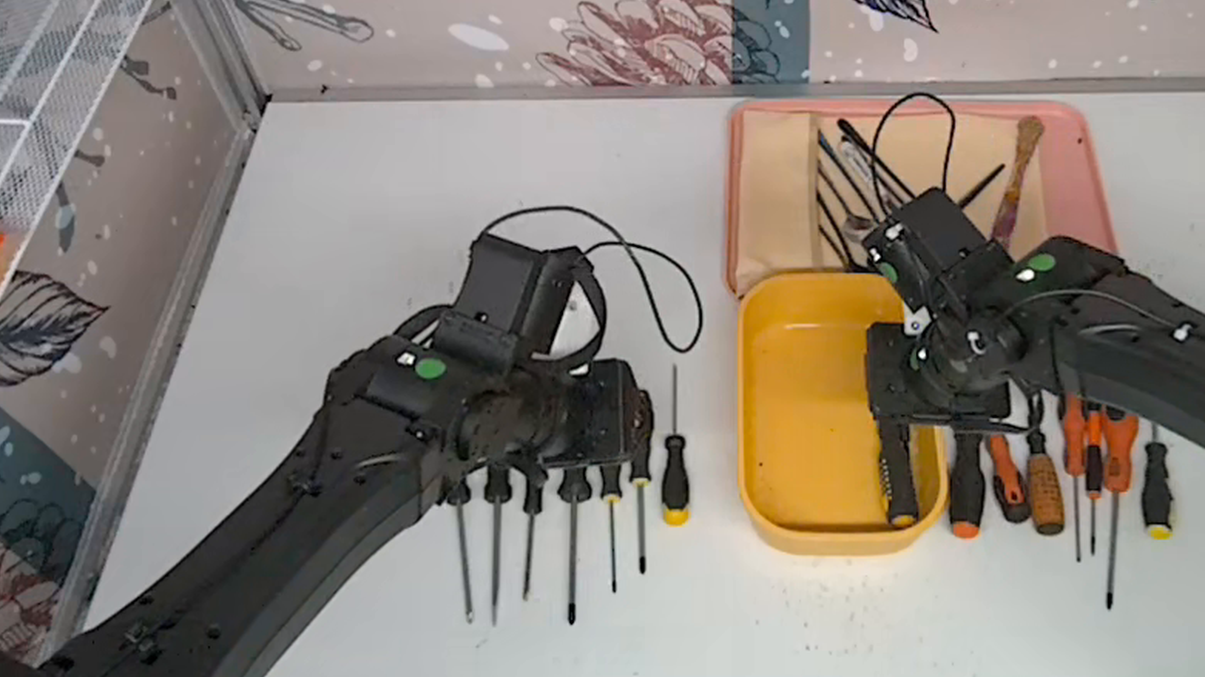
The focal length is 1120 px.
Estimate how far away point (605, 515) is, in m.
0.919
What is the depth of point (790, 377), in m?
1.005
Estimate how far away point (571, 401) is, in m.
0.721
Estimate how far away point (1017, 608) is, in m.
0.874
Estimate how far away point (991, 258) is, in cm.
69.7
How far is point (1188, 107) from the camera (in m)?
1.224
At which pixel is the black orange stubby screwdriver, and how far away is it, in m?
(968, 494), 0.909 m
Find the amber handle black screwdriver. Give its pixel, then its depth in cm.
(1046, 508), 90.5 cm
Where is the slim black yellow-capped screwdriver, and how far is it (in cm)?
(678, 514), 90.7 cm
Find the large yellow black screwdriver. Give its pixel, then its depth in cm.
(642, 466), 94.3 cm
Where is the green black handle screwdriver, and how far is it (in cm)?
(574, 492), 91.7 cm
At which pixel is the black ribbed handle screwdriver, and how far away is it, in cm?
(533, 503), 92.1 cm
